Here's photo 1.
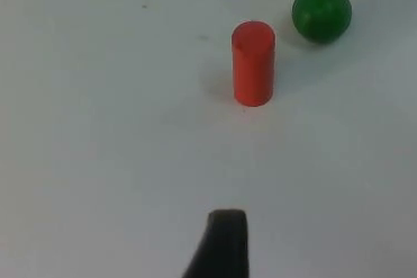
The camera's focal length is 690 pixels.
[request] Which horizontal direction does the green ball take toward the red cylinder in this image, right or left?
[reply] Left
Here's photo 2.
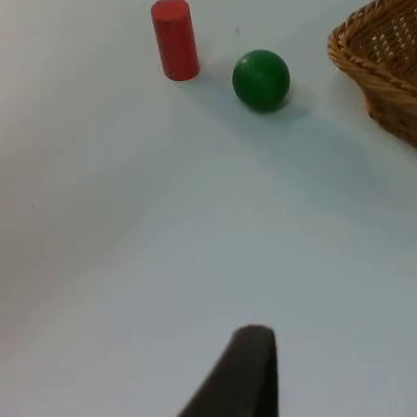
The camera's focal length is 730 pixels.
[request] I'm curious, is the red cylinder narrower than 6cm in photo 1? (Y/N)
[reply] Y
